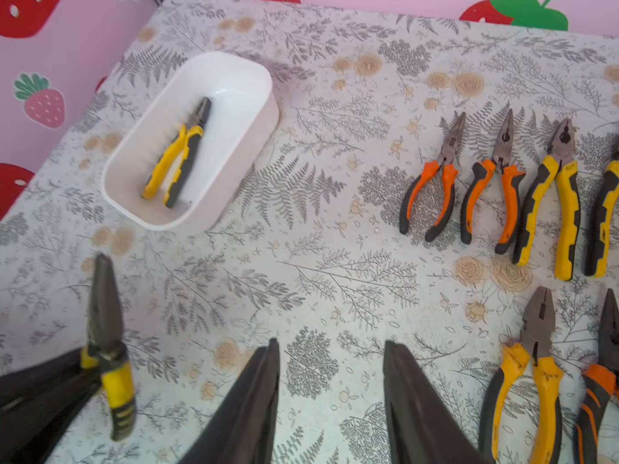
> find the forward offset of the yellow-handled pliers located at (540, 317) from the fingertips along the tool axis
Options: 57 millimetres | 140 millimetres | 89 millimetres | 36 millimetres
140 millimetres
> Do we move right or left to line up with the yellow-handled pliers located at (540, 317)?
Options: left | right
right
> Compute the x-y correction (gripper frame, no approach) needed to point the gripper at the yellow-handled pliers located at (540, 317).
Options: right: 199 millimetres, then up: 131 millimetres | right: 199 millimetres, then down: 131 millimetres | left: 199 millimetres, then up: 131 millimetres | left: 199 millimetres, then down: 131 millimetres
right: 199 millimetres, then down: 131 millimetres
